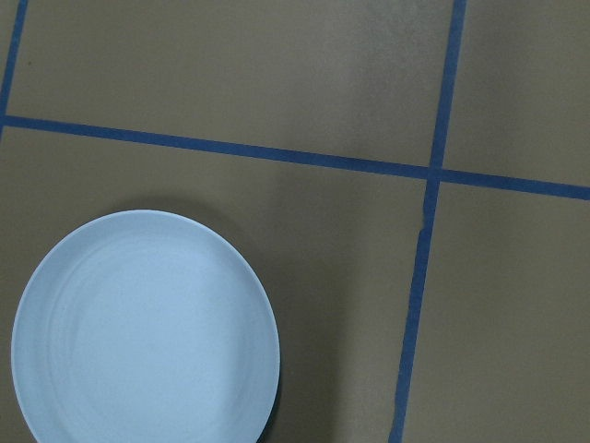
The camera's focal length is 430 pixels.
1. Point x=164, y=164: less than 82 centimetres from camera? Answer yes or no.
Yes.
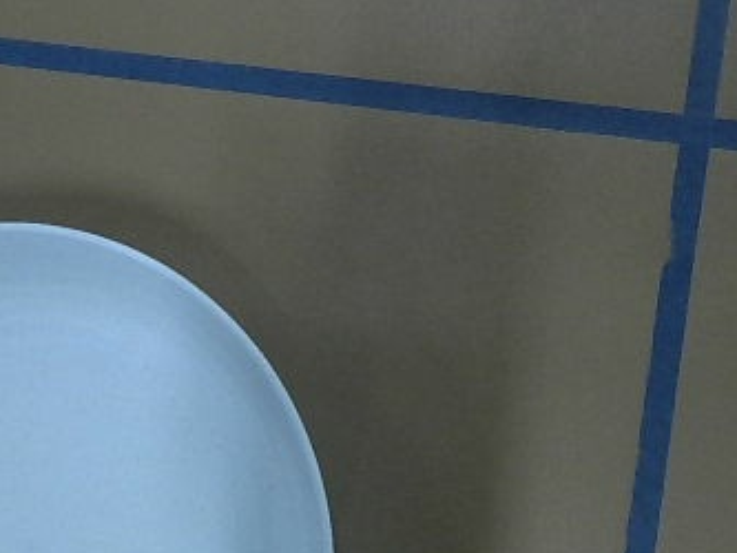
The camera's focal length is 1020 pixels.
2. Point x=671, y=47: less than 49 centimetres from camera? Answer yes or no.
Yes.
